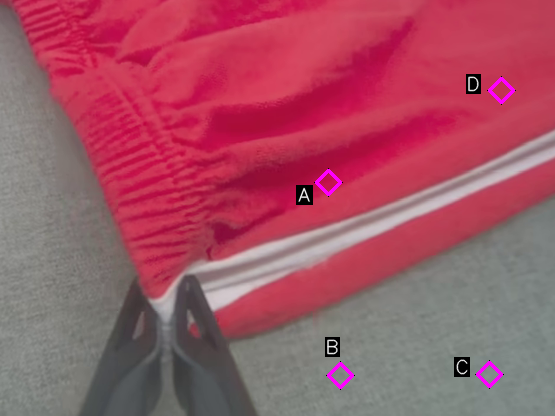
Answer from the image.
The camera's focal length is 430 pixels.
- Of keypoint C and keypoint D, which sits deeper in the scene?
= keypoint D
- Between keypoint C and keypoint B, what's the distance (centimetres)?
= 4.6
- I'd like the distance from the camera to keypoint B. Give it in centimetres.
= 12.2
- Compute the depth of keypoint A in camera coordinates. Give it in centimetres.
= 13.5
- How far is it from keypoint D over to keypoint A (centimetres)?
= 8.6
